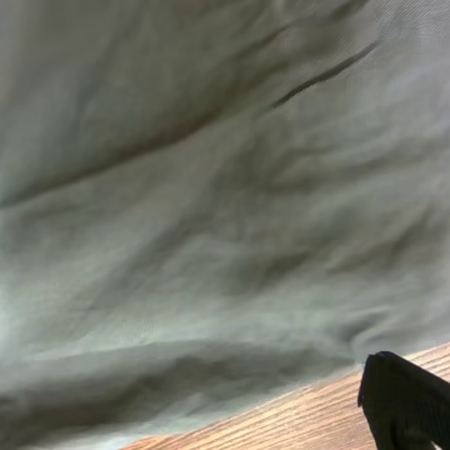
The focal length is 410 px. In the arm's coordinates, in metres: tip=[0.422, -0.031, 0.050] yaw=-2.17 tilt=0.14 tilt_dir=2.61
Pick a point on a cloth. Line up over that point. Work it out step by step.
Cloth: pixel (146, 195)
Where the gripper would land: (172, 236)
Gap right in the image: about -0.008 m
Gap up in the image: about 0.017 m
Image right, in the arm's axes = (cos(yaw), sin(yaw)) = (cos(-2.17), sin(-2.17)) = (-0.564, -0.826)
Image up, in the arm's axes = (-sin(yaw), cos(yaw)) = (0.826, -0.564)
Move = gap right * image right + gap up * image up = -0.008 * (-0.564, -0.826) + 0.017 * (0.826, -0.564) = (0.019, -0.003) m
Goal = tip + move = (0.422, -0.031) + (0.019, -0.003) = (0.441, -0.034) m
Length of the move = sqrt(0.019^2 + (-0.003)^2) = 0.019 m
Lined up before the move (within 0.02 m)? 0.019 < 0.02, so yes
